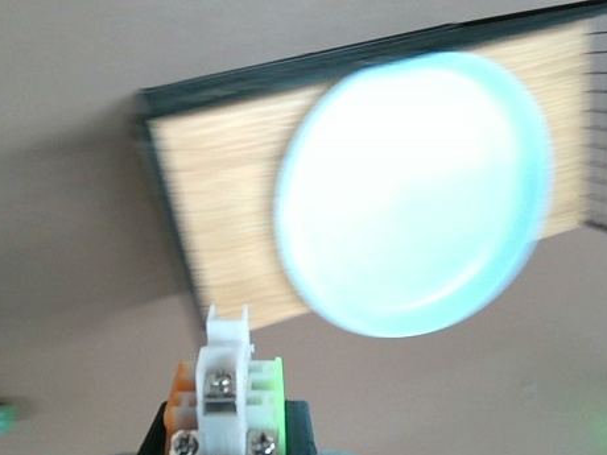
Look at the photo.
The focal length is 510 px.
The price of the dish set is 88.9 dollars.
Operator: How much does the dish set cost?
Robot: 88.9 dollars
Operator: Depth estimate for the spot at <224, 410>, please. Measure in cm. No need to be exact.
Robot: 12 cm
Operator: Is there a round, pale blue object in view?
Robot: Yes, there is.
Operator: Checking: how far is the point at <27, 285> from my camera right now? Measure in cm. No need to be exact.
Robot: 43 cm
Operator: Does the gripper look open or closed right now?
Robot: The gripper looks closed.
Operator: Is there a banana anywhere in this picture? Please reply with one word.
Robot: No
